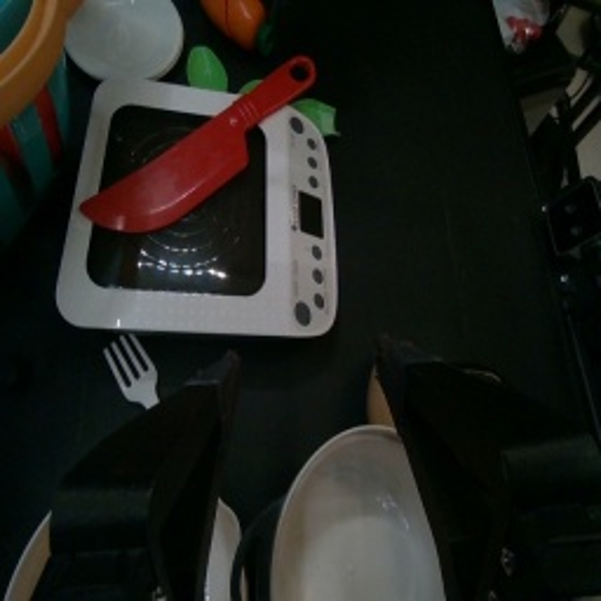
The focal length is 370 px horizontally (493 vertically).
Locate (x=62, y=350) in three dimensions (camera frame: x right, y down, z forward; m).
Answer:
(-0.160, 0.024, 0.244)

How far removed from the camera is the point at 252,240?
25.6 cm

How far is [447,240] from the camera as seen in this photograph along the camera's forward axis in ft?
1.08

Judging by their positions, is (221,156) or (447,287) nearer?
(221,156)

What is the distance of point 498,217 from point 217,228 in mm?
264

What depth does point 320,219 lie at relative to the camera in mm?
277

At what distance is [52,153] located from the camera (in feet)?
0.81

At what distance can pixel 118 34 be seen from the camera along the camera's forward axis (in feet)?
1.05

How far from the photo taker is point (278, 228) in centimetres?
26.1

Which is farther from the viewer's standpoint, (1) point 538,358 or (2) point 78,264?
(1) point 538,358

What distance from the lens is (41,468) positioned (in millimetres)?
223

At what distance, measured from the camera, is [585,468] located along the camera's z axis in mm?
72

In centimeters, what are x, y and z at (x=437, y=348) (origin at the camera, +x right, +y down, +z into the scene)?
(10.9, 2.7, 29.6)

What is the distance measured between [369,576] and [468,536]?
0.16 meters

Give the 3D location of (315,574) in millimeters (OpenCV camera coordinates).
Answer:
(9, 129, 232)

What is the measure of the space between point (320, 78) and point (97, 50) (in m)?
0.20

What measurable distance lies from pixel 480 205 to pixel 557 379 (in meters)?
0.13

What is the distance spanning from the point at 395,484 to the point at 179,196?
8.01 inches

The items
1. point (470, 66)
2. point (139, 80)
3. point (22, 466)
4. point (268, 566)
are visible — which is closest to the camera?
point (268, 566)

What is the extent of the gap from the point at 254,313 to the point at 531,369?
236 mm

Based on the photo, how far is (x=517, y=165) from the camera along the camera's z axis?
37.1 centimetres

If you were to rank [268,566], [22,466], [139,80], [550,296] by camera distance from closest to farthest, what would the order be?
[268,566]
[22,466]
[139,80]
[550,296]

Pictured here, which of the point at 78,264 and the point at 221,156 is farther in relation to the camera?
the point at 221,156
